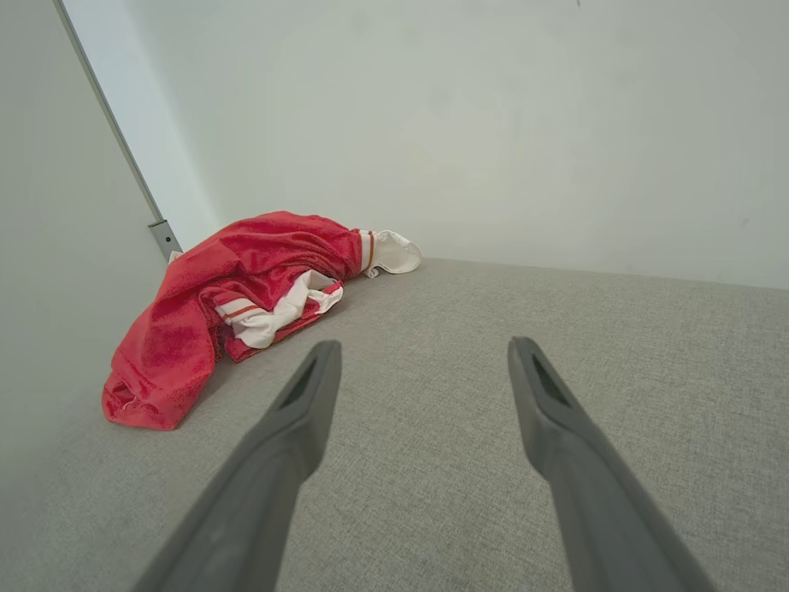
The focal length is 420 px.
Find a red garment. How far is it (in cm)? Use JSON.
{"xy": [247, 263], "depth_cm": 39.9}
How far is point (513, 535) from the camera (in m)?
0.190
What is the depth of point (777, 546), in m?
0.160
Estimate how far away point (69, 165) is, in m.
0.873
